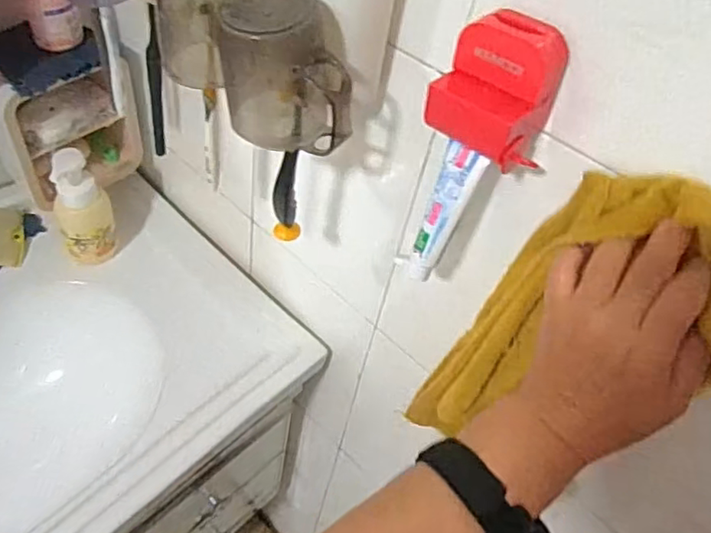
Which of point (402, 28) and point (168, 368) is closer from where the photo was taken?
point (402, 28)

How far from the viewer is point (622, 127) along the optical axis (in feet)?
1.205

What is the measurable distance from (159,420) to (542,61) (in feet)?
1.703

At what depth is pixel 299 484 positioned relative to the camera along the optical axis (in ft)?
3.367

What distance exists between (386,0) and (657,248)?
222mm

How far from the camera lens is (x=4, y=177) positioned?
0.760m

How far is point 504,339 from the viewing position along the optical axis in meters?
0.470

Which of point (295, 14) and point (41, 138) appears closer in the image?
point (295, 14)

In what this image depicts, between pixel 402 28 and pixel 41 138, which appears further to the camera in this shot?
pixel 41 138

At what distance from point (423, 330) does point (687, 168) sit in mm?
316

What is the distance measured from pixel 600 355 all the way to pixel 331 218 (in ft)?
0.990

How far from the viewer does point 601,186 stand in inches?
14.53

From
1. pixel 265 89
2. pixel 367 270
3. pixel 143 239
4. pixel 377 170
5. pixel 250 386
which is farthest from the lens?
pixel 143 239

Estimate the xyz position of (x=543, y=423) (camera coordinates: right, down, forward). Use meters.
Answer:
(0.107, 0.091, 0.381)

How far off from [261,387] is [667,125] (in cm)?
47.9

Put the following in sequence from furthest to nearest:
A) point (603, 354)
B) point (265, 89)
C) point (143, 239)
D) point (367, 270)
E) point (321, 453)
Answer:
point (321, 453) → point (143, 239) → point (367, 270) → point (265, 89) → point (603, 354)

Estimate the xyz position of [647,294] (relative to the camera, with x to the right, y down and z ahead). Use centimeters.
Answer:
(15.6, 1.4, 35.4)

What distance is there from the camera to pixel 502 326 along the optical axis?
18.34 inches

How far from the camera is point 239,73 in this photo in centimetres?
40.1

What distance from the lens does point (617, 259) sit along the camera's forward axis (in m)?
0.365

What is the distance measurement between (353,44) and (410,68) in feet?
0.170

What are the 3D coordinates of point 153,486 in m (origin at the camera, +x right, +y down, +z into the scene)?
(-0.205, 0.221, 0.607)

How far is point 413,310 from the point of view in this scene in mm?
613
